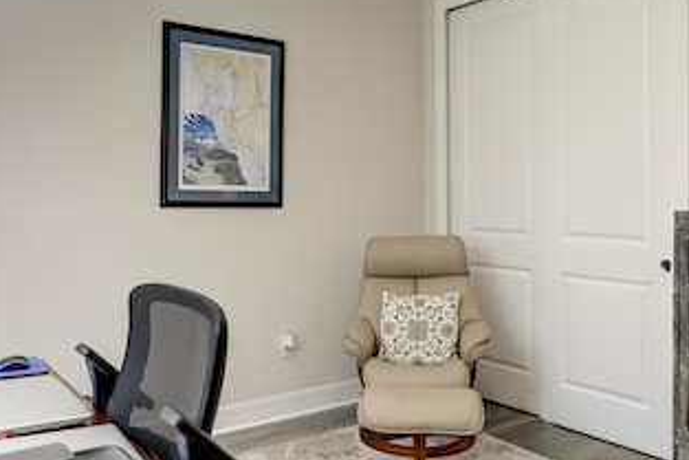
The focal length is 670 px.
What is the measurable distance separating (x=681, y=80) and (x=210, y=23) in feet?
7.53

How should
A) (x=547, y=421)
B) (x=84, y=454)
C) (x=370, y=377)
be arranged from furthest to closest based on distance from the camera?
(x=547, y=421)
(x=370, y=377)
(x=84, y=454)

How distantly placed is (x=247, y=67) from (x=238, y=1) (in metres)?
0.36

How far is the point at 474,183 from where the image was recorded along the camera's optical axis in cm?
409

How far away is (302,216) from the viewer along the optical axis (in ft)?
12.6

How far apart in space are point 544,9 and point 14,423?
3.30 meters

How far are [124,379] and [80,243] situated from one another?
151 centimetres

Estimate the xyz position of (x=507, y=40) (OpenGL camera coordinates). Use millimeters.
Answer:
(936, 1104, -3869)

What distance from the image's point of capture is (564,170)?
3602 millimetres

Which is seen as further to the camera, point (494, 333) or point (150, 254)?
point (494, 333)

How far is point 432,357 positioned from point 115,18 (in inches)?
87.8

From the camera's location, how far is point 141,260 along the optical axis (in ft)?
10.7

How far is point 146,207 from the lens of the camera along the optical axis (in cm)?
326

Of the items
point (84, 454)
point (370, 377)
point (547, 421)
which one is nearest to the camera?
point (84, 454)

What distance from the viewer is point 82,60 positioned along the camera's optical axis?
303 cm

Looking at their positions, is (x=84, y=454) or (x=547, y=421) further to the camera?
(x=547, y=421)

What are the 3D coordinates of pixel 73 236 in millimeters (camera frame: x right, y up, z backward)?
(-1266, -27, -3046)

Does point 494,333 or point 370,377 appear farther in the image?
point 494,333

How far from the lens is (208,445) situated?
1.05 metres

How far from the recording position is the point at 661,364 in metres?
3.22

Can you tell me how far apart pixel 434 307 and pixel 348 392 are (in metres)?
1.03

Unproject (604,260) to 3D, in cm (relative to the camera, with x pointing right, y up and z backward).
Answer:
(130, -15, -345)

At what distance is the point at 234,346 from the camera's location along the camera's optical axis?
11.7ft
